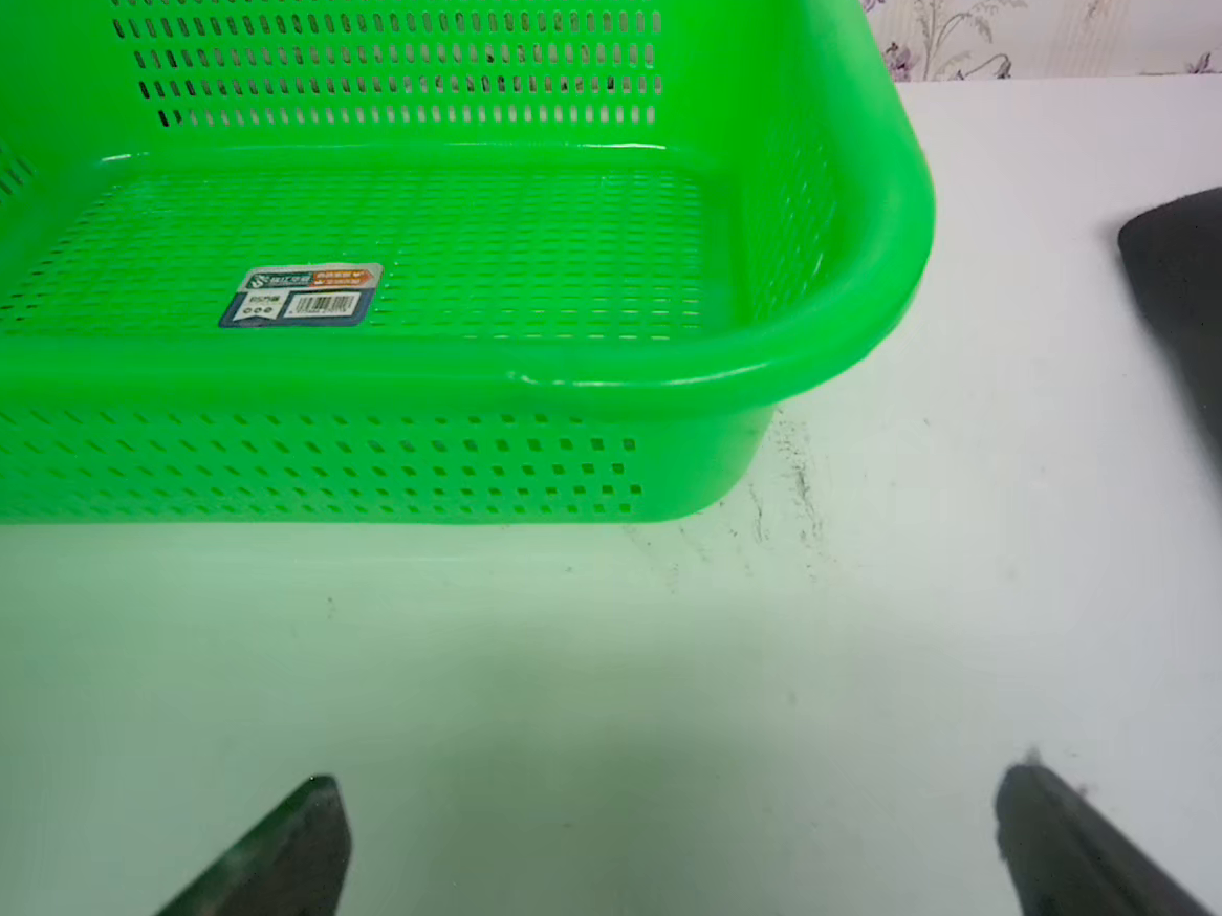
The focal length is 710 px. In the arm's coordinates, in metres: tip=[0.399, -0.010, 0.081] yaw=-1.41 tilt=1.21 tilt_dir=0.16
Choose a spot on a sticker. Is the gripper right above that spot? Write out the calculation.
Sticker: pixel (307, 291)
Where the gripper would land: (681, 911)
Gap right in the picture ≈ -0.147 m
Gap up in the picture ≈ 0.191 m
Picture right, in the arm's axes = (cos(yaw), sin(yaw)) = (cos(-1.41), sin(-1.41)) = (0.160, -0.987)
Picture up, in the arm's axes = (-sin(yaw), cos(yaw)) = (0.987, 0.160)
Move = gap right × picture right + gap up × picture up = -0.147 × (0.160, -0.987) + 0.191 × (0.987, 0.160) = (0.165, 0.176) m
Goal = tip + move = (0.399, -0.010) + (0.165, 0.176) = (0.564, 0.166) m
Length of the move = √(0.165² + 0.176²) = 0.241 m
Lined up (within 0.02 m)? 0.241 ≥ 0.02, so no
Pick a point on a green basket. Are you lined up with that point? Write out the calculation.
Green basket: pixel (559, 100)
Where the gripper would land: (681, 911)
Gap right in the picture ≈ -0.056 m
Gap up in the picture ≈ 0.287 m
Picture right, in the arm's axes = (cos(yaw), sin(yaw)) = (cos(-1.41), sin(-1.41)) = (0.160, -0.987)
Picture up, in the arm's axes = (-sin(yaw), cos(yaw)) = (0.987, 0.160)
Move = gap right × picture right + gap up × picture up = -0.056 × (0.160, -0.987) + 0.287 × (0.987, 0.160) = (0.274, 0.101) m
Goal = tip + move = (0.399, -0.010) + (0.274, 0.101) = (0.673, 0.091) m
Length of the move = √(0.274² + 0.101²) = 0.292 m
Lined up (within 0.02 m)? 0.292 ≥ 0.02, so no
